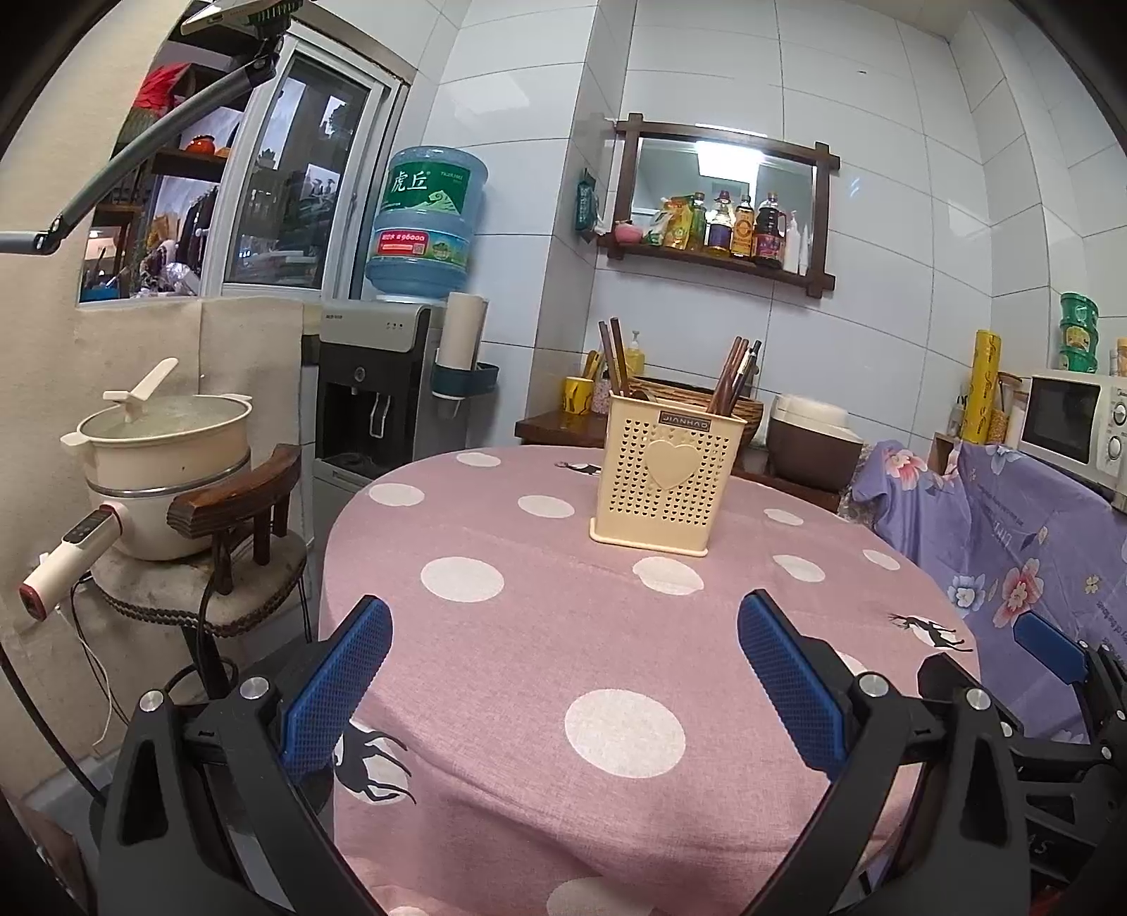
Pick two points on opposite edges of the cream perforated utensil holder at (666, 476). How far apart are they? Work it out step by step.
True span ≈ 12.9 cm
Opposite edges: (603, 466), (724, 487)
Span in the image = √((724 - 603)² + (487 - 466)²) = 123 px
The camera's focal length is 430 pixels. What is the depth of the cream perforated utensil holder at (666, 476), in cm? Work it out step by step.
Distance = focal length × true span / span in the image = 430 × 12.9 / 123 = 45.1 cm
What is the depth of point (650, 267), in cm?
127.2
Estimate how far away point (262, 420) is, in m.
0.826
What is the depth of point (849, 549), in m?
0.516
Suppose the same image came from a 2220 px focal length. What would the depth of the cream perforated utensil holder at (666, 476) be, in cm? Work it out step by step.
Distance = focal length × true span / span in the image = 2220 × 12.9 / 123 = 232.8 cm
